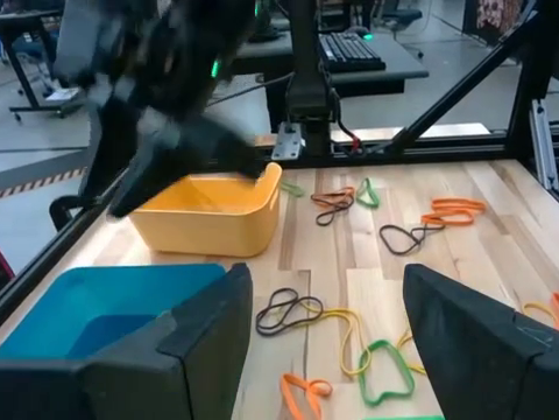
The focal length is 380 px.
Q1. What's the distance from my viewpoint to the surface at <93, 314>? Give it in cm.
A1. It's about 43.7 cm away.

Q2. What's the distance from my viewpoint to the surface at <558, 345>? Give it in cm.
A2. It's about 5.9 cm away.

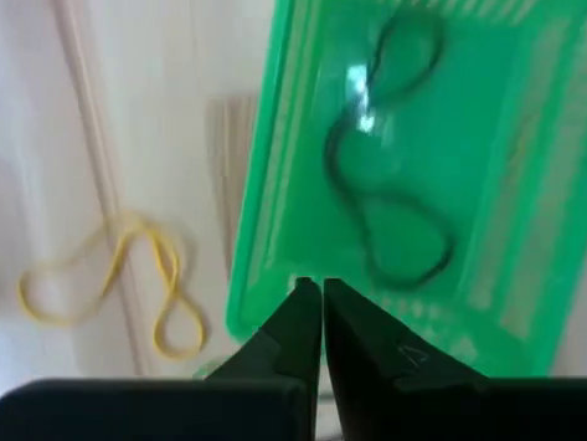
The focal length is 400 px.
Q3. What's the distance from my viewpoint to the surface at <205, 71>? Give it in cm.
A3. It's about 18.1 cm away.

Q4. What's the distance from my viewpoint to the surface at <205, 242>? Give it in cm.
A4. It's about 19.3 cm away.

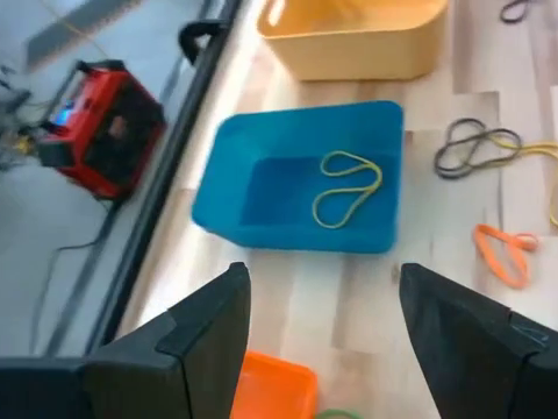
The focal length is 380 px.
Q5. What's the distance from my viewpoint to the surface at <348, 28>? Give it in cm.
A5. It's about 48.1 cm away.

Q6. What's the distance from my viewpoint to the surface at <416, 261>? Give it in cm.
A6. It's about 32.0 cm away.

